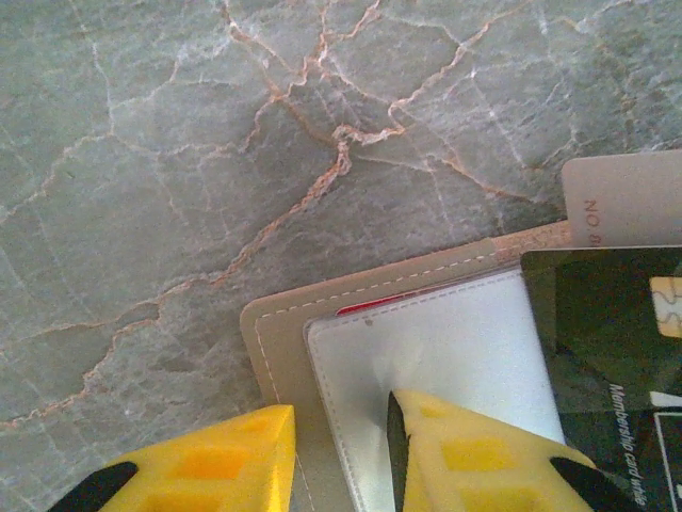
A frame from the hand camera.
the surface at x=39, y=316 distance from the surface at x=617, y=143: 0.132 metres.
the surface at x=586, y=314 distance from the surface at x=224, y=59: 0.087 metres.
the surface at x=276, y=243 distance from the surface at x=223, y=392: 0.038 metres.
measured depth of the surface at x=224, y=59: 0.081 metres.
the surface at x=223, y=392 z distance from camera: 0.098 metres.
